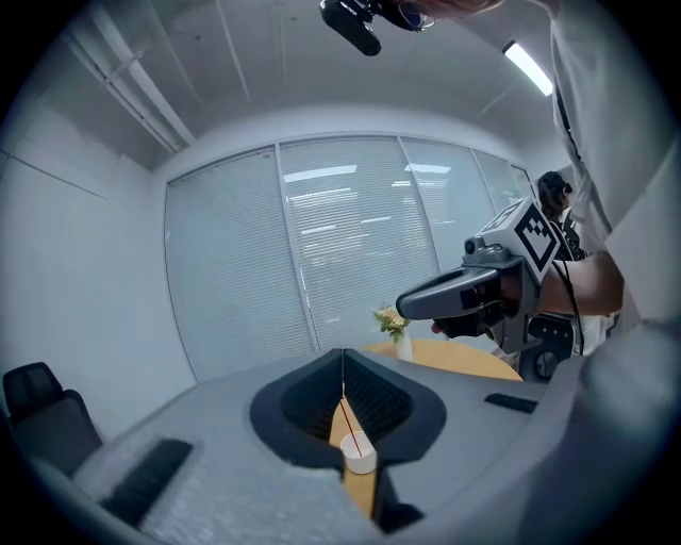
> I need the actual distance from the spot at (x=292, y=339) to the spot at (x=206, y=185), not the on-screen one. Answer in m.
1.441
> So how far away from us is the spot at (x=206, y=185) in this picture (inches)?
40.6
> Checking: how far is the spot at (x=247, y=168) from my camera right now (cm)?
107.8
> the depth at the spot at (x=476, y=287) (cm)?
12.5
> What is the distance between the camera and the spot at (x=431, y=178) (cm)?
128.9
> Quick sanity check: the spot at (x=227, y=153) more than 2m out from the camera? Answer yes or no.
No.
